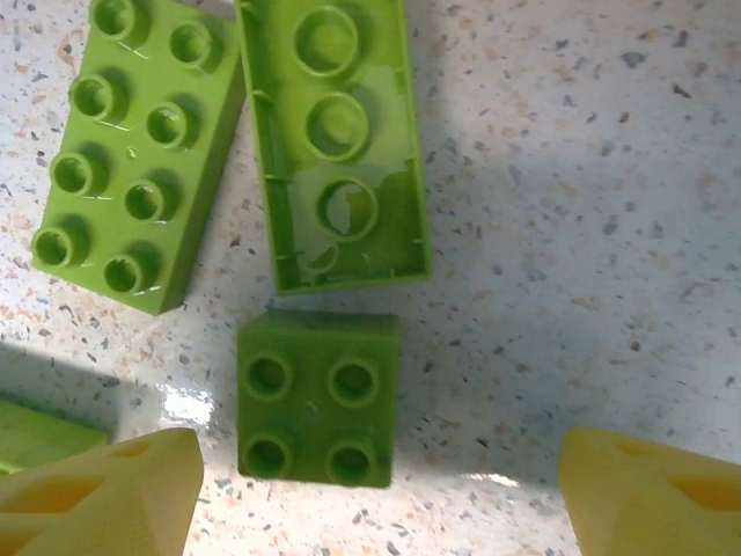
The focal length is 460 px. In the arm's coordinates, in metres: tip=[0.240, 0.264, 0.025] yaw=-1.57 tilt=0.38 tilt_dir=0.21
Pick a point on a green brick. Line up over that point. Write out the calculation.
Green brick: pixel (317, 373)
Spot straight below the gripper: (378, 451)
Error right in the picture: about -0.011 m
Error up in the picture: about 0.018 m
Picture right, in the arm's axes = (cos(yaw), sin(yaw)) = (cos(-1.57), sin(-1.57)) = (0.001, -1.000)
Picture up, in the arm's axes = (-sin(yaw), cos(yaw)) = (1.000, 0.001)
Move = error right * picture right + error up * picture up = -0.011 * (0.001, -1.000) + 0.018 * (1.000, 0.001) = (0.018, 0.011) m
Target = tip + move = (0.240, 0.264) + (0.018, 0.011) = (0.258, 0.275) m
Length of the move = sqrt(0.018^2 + 0.011^2) = 0.021 m
Lined up before the move (within 0.02 m)? 0.021 >= 0.02, so no
